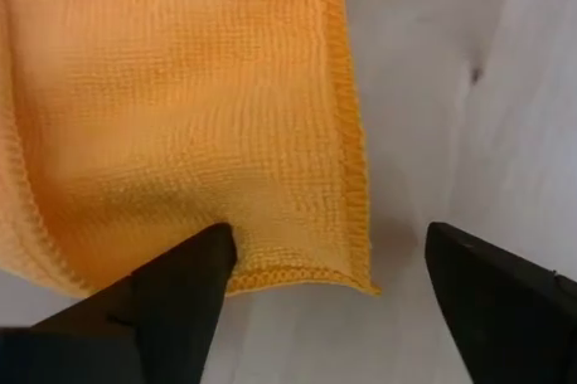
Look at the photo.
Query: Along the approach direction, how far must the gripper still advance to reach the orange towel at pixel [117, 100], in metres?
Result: Approximately 0.013 metres.
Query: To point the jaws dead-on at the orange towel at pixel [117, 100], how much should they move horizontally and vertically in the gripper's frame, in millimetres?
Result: Move the gripper 55 millimetres to the left and 37 millimetres up.
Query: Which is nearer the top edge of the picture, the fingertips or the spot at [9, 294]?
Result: The fingertips are nearer the top of the picture than the spot at [9, 294].
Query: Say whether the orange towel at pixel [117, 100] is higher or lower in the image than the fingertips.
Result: In the image, the orange towel at pixel [117, 100] appears higher than the fingertips.
